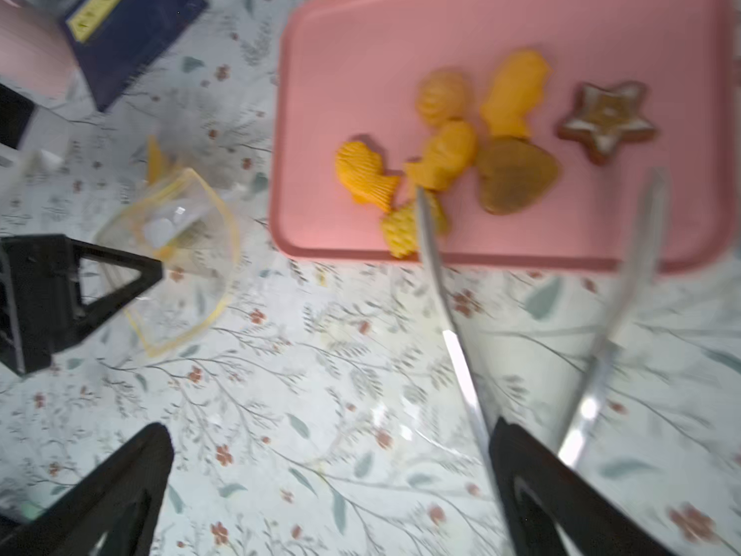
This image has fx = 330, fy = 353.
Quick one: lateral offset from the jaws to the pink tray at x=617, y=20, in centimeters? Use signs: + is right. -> +18.4
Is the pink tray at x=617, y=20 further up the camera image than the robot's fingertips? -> yes
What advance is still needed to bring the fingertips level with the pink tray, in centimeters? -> 20.0
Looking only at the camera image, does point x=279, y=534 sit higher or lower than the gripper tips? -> lower
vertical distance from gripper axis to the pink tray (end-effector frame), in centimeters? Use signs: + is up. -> +11.7
